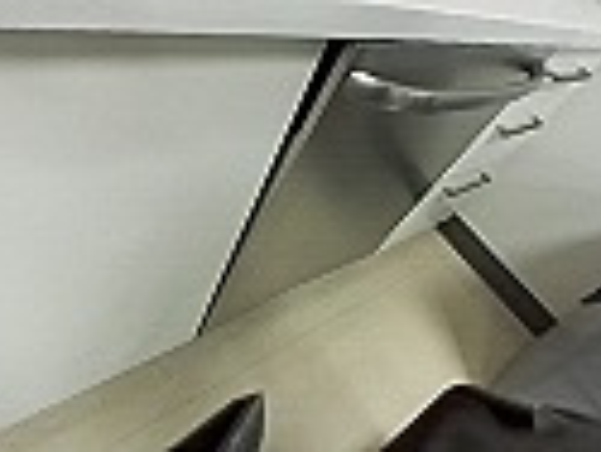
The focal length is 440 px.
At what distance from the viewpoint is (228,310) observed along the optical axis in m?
0.961

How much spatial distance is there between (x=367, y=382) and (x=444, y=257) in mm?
669

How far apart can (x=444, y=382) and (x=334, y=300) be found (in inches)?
15.83

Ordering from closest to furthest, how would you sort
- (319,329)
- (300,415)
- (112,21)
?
(112,21) → (300,415) → (319,329)

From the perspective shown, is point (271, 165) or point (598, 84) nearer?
point (271, 165)

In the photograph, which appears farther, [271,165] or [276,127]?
[271,165]

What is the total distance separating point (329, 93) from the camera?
49.6cm

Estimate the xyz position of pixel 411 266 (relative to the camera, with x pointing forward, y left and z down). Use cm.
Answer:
(153.2, -39.3, 14.5)

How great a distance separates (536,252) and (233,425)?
1626 millimetres

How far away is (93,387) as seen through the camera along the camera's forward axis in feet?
3.049

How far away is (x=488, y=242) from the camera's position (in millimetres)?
1589

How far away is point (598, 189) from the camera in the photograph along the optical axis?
4.250 feet

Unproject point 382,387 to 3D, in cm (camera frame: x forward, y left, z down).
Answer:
(118.0, -22.4, 44.0)

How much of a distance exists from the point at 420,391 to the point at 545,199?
75.6 centimetres

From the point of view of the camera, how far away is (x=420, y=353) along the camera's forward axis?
4.285ft

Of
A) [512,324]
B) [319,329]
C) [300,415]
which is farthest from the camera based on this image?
[512,324]

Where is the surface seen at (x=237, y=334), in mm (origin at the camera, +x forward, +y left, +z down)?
(1122, 158, 276)

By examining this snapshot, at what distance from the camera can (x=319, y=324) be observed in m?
1.234

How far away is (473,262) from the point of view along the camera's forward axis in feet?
5.389

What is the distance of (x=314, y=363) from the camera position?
1.152m

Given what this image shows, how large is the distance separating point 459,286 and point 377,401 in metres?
0.616

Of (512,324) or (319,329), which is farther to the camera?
(512,324)

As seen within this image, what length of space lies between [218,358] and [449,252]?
100.7 centimetres
